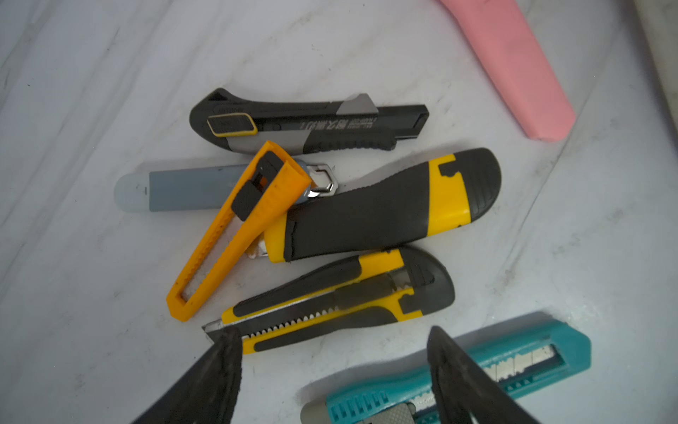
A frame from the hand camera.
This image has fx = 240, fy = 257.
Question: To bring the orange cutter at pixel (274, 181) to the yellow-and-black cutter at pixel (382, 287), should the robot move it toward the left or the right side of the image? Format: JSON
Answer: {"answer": "right"}

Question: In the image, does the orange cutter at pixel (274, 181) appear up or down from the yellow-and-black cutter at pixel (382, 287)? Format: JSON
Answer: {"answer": "up"}

